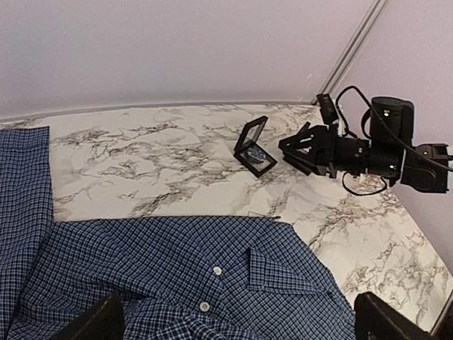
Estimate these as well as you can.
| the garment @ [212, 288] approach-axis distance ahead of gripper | 17.2 cm |
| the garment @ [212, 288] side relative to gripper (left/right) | Left |
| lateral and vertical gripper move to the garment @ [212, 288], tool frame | 3.1 cm to the left; 18.7 cm down |
